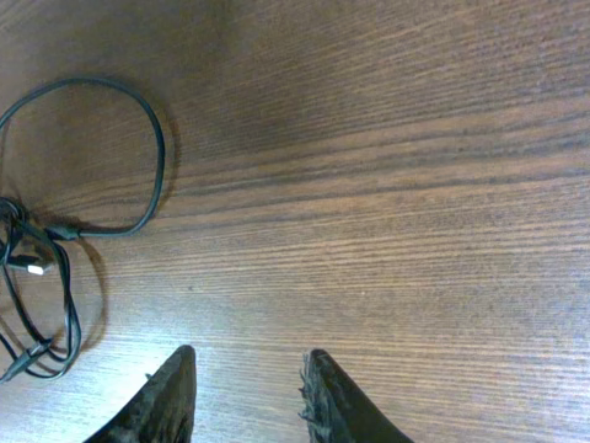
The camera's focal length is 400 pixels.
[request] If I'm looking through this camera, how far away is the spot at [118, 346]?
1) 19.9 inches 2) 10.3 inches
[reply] 2
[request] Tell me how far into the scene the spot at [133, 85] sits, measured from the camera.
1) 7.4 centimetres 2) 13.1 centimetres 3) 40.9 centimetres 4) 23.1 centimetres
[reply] 4
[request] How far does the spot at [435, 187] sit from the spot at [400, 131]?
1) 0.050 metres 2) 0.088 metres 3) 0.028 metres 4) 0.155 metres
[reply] 3
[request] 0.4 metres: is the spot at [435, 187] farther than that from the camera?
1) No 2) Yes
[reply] 1
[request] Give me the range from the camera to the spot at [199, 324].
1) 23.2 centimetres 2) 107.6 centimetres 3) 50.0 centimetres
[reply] 1
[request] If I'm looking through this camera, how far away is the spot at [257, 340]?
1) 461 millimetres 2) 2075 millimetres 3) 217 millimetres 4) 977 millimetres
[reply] 3
